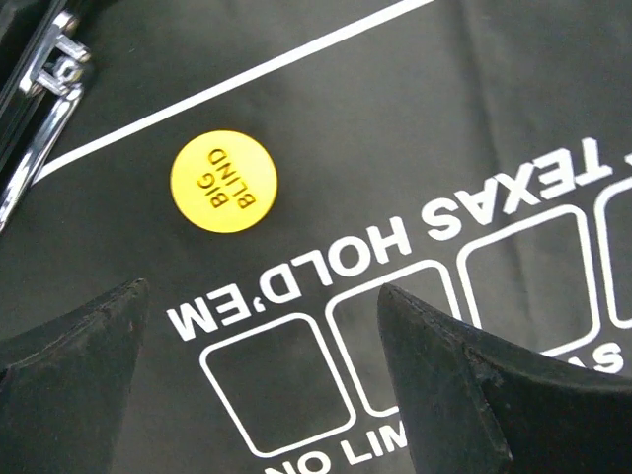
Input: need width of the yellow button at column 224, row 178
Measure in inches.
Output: ~2.0 in
